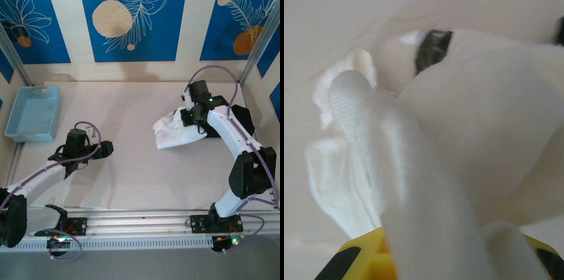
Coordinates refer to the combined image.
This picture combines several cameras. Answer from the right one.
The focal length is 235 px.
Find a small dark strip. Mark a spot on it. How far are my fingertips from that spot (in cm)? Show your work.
Where the fingertips would meet: pixel (447, 221), depth ≈ 9.4 cm
Small dark strip: pixel (433, 47), depth ≈ 24.3 cm
Ahead = object depth − fingertip depth = 24.3 − 9.4 = 14.9 cm
Right of the fingertips ≈ -1.2 cm
Down from the fingertips ≈ -12.8 cm
Distance = √(ahead² + right² + down²) = √(14.9² + (-1.2)² + (-12.8)²) = 19.7 cm
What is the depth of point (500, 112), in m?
0.198
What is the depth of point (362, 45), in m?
0.247
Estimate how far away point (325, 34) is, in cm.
24.8
